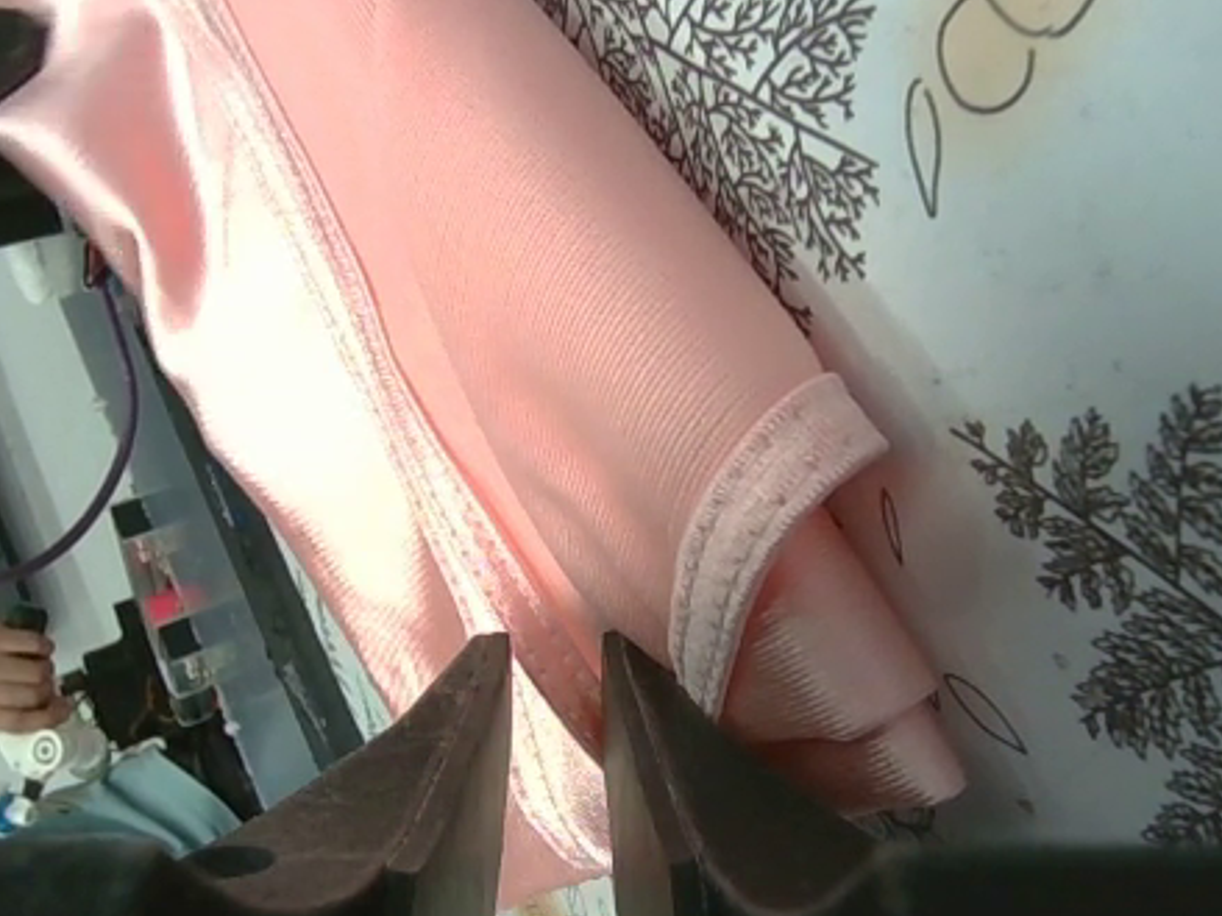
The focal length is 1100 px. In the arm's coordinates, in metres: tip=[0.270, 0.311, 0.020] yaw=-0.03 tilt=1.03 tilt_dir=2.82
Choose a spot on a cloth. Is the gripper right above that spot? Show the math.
Cloth: pixel (516, 402)
Where the gripper would land: (574, 652)
Offset right in the picture ≈ -0.004 m
Offset up in the picture ≈ 0.039 m
Picture right, in the arm's axes = (cos(yaw), sin(yaw)) = (cos(-0.03), sin(-0.03)) = (1.000, -0.030)
Picture up, in the arm's axes = (-sin(yaw), cos(yaw)) = (0.030, 1.000)
Move = offset right · picture right + offset up · picture up = -0.004 · (1.000, -0.030) + 0.039 · (0.030, 1.000) = (-0.003, 0.039) m
New position = tip + move = (0.270, 0.311) + (-0.003, 0.039) = (0.267, 0.350) m
Length of the move = √((-0.003)² + 0.039²) = 0.039 m
Lined up (within 0.02 m)? 0.039 ≥ 0.02, so no
